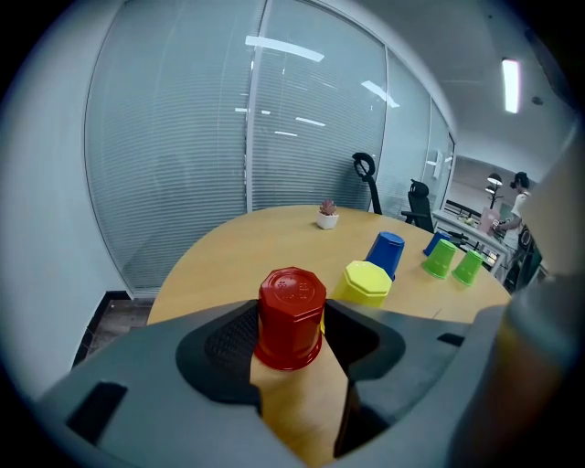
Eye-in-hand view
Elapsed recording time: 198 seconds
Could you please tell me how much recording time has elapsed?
The elapsed recording time is 198 seconds.
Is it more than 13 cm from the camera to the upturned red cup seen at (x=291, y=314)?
No.
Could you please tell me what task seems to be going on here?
Gripping or moving plastic cups
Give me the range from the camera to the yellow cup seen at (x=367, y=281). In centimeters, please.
Roughly 11.4 cm.
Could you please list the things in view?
In view are a gripper, several coloured cups, a small potted plant, a wooden table, an office chair and glass partitions with blinds.
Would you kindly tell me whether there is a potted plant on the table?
Yes, there is.
